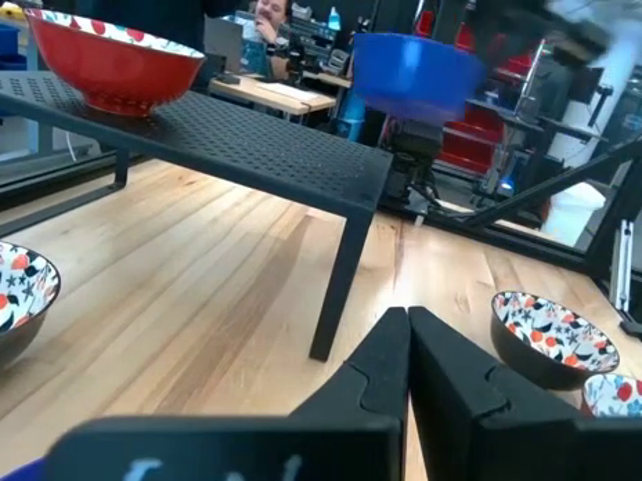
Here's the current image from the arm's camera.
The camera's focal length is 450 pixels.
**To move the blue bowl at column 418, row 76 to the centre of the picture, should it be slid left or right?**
left

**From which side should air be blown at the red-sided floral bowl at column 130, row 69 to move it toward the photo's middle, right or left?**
left

